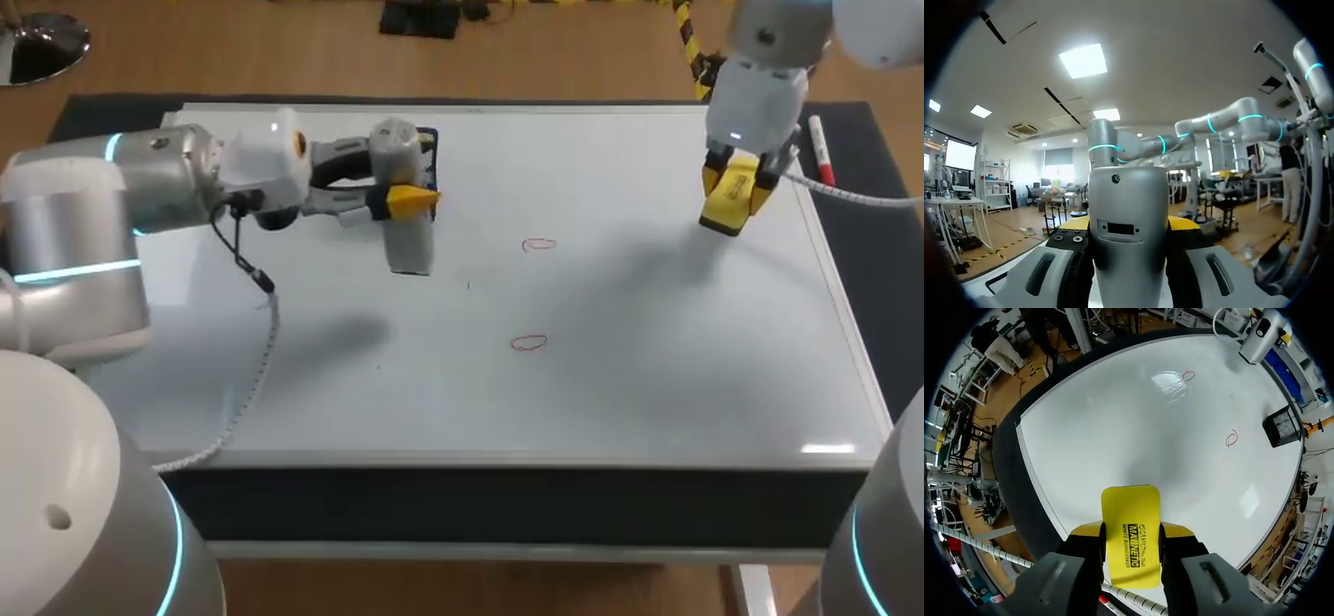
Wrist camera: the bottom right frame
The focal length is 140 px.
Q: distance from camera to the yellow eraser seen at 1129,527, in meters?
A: 0.096 meters
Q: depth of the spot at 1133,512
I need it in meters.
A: 0.099 meters
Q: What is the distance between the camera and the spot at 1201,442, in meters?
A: 0.206 meters
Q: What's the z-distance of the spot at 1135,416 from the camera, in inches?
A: 8.4 inches
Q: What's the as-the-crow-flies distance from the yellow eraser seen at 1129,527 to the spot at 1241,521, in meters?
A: 0.243 meters
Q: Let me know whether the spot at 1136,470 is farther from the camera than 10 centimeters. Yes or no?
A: Yes
